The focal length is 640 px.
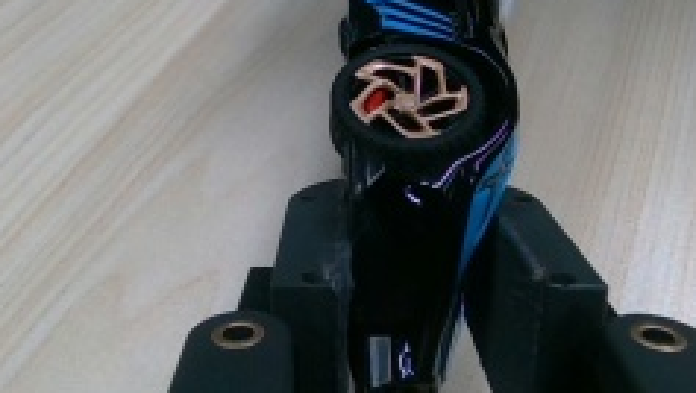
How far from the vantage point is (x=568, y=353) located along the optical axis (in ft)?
0.237

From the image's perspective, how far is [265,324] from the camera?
0.234 feet

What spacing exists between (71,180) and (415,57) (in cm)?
12.6

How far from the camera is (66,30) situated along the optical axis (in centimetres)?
21.5

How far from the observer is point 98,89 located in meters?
0.194

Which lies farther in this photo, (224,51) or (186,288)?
(224,51)

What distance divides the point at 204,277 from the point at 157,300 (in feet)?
0.038

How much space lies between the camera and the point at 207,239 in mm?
157

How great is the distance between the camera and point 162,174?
0.171 metres

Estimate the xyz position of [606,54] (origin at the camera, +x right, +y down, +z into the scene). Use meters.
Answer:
(0.077, -0.043, 0.189)

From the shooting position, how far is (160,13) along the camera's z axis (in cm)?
21.7

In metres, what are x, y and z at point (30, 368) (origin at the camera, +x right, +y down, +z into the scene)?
(-0.069, 0.037, 0.139)

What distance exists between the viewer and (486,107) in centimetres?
7.3

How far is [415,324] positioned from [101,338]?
89 millimetres

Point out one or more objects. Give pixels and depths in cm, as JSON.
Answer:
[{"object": "toy car", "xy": [418, 153], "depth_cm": 7.0}]

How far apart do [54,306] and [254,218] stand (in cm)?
5.0

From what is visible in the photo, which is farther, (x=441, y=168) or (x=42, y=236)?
(x=42, y=236)

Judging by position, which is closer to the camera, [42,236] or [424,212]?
[424,212]
